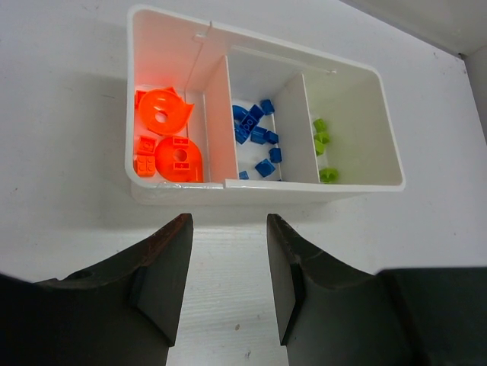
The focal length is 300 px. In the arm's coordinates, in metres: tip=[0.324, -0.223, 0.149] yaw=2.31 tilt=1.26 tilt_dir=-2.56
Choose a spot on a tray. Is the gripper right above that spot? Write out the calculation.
Tray: pixel (266, 191)
Spot straight below the gripper: (171, 252)
Gap right in the picture: about 0.054 m
Gap up in the picture: about 0.040 m
Picture right, in the arm's axes = (cos(yaw), sin(yaw)) = (cos(2.31), sin(2.31)) = (-0.674, 0.739)
Picture up, in the arm's axes = (-sin(yaw), cos(yaw)) = (-0.739, -0.674)
Move = gap right * picture right + gap up * picture up = 0.054 * (-0.674, 0.739) + 0.040 * (-0.739, -0.674) = (-0.066, 0.013) m
Goal = tip + move = (0.324, -0.223) + (-0.066, 0.013) = (0.258, -0.210) m
Length of the move = sqrt((-0.066)^2 + 0.013^2) = 0.067 m
Lined up (within 0.02 m)? 0.067 >= 0.02, so no
